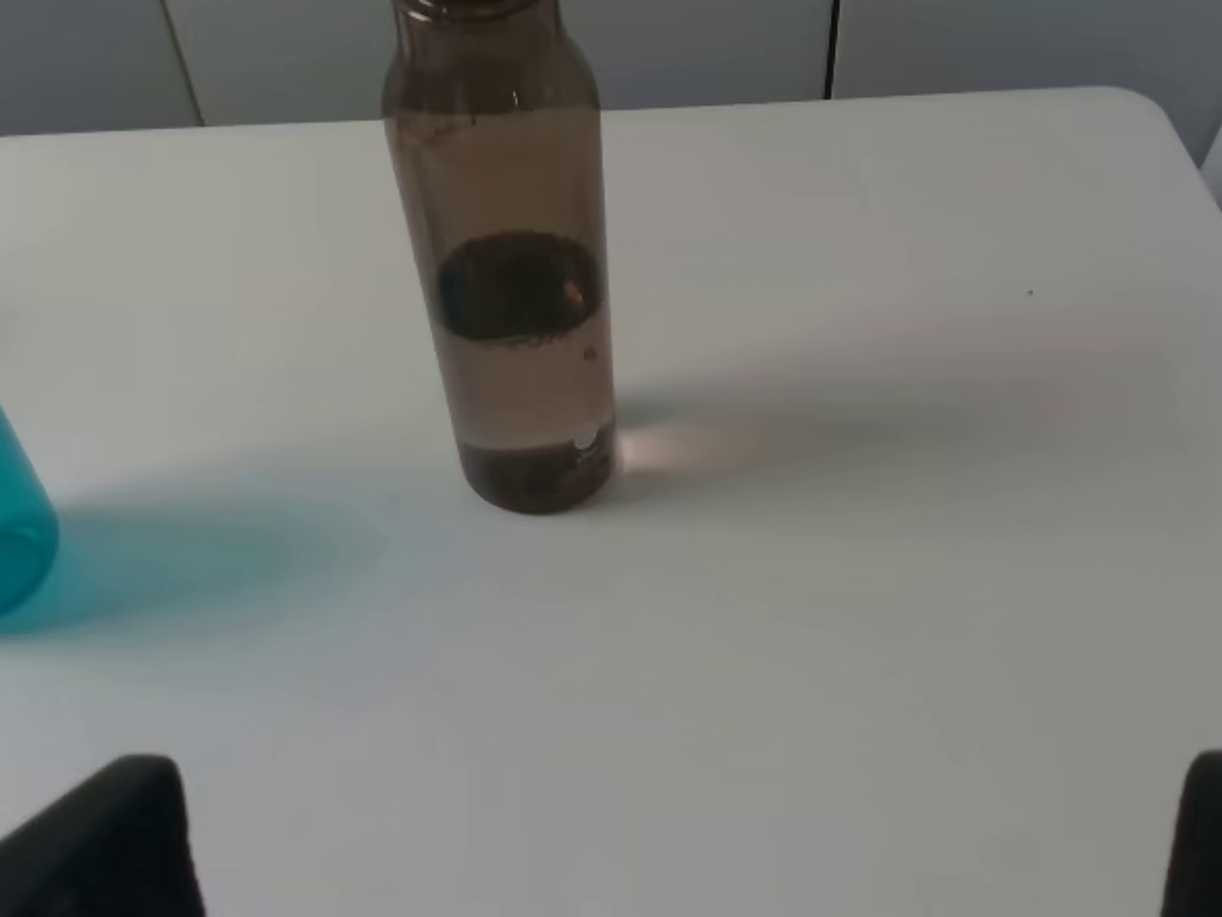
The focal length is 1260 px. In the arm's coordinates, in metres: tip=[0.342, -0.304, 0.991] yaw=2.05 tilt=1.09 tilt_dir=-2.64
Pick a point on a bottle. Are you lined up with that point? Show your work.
Bottle: at (506, 281)
Where the gripper would land if lowered vertically: below the picture
Error right in the picture ≈ -0.043 m
Error up in the picture ≈ 0.251 m
Picture right, in the arm's axes = (cos(yaw), sin(yaw)) = (cos(2.05), sin(2.05)) = (-0.461, 0.887)
Picture up, in the arm's axes = (-sin(yaw), cos(yaw)) = (-0.887, -0.461)
Move = error right × picture right + error up × picture up = -0.043 × (-0.461, 0.887) + 0.251 × (-0.887, -0.461) = (-0.203, -0.154) m
New position = tip + move = (0.342, -0.304) + (-0.203, -0.154) = (0.139, -0.458) m
Length of the move = √((-0.203)² + (-0.154)²) = 0.255 m
Lined up (within 0.02 m)? 0.255 ≥ 0.02, so no
